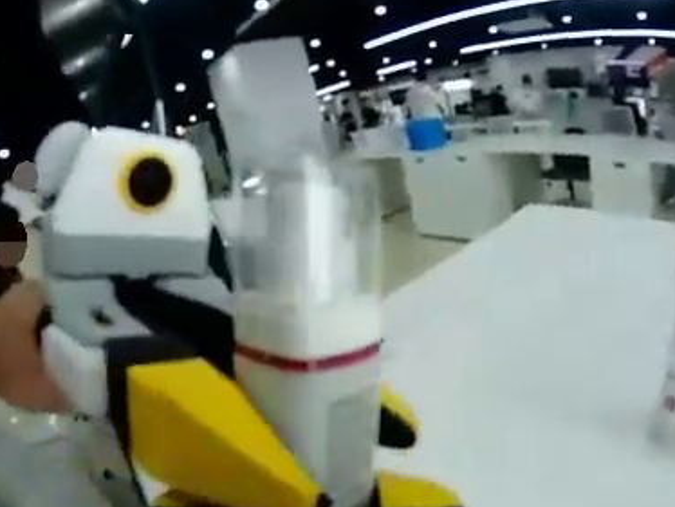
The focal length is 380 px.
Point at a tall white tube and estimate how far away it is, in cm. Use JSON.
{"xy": [305, 249], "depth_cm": 7.6}
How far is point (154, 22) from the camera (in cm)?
280.5
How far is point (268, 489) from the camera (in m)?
0.07
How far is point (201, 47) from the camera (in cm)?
377.4
